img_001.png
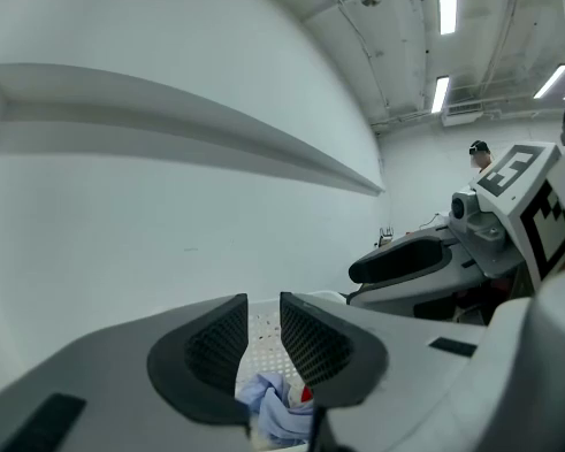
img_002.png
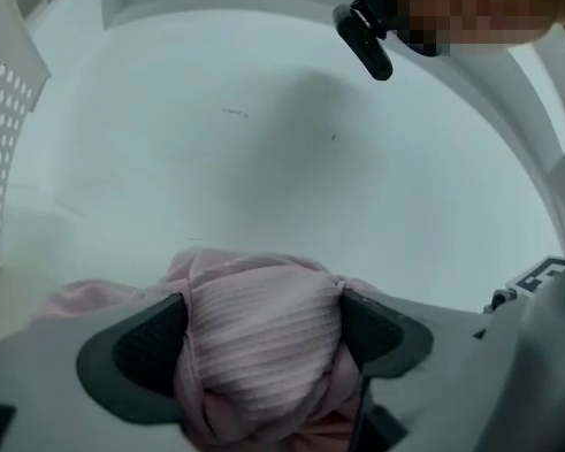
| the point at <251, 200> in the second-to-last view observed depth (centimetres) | 70.5 |
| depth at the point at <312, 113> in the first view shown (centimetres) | 90.2 |
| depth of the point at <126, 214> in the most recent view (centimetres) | 25.7 |
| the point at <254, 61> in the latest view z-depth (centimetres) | 24.0 |
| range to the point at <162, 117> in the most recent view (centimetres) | 24.1 |
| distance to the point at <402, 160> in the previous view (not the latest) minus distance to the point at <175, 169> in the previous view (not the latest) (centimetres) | 343.2 |
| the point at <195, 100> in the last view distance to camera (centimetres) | 24.2 |
